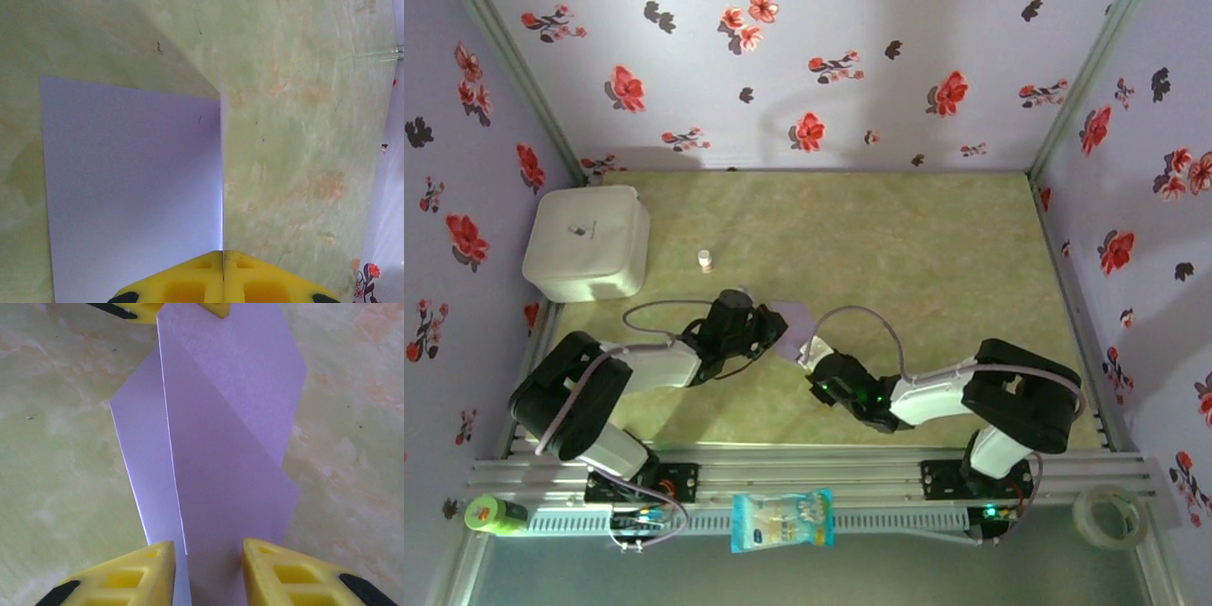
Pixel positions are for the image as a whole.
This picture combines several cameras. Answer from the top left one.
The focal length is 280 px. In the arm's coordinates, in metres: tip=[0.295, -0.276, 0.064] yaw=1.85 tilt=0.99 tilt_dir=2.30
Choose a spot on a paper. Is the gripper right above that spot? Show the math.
Paper: pixel (131, 197)
Going straight down, the gripper lands at: (135, 218)
Error right in the image: about -0.001 m
Error up in the image: about 0.010 m
Image right, in the arm's axes = (cos(yaw), sin(yaw)) = (cos(1.85), sin(1.85)) = (-0.276, 0.961)
Image up, in the arm's axes = (-sin(yaw), cos(yaw)) = (-0.961, -0.276)
Move = error right * image right + error up * image up = -0.001 * (-0.276, 0.961) + 0.010 * (-0.961, -0.276) = (-0.009, -0.004) m
New position = tip + move = (0.295, -0.276) + (-0.009, -0.004) = (0.286, -0.280) m
Distance to move = sqrt((-0.009)^2 + (-0.004)^2) = 0.010 m
Lined up (within 0.02 m)? 0.010 < 0.02, so yes
